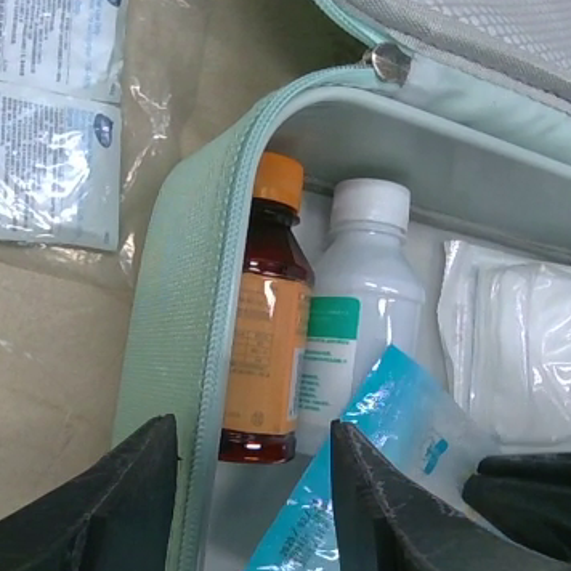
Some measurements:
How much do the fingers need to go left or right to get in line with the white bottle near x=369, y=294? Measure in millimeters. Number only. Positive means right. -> 37
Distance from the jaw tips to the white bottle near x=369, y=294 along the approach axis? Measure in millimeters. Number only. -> 70
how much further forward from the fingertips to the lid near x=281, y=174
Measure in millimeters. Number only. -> 92
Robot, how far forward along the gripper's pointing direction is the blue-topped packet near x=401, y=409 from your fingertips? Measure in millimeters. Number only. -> 41
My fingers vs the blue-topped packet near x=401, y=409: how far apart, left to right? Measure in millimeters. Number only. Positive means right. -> 48
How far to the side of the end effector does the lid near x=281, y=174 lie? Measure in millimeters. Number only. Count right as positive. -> 7
